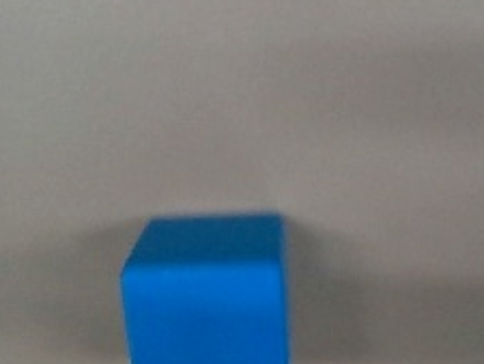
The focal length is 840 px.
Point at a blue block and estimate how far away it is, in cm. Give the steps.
Position in the image: (203, 278)
Edge pixels: (126, 316), (285, 310)
Size in the image = √((285 - 126)² + (316 - 310)²) = 159 px
Actual size ≈ 4.9 cm
Depth = focal length · actual size / size in the image = 840 · 4.9 / 159 = 25.9 cm
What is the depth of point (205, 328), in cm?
25.8
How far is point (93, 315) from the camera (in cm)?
31.0
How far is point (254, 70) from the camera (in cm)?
28.4
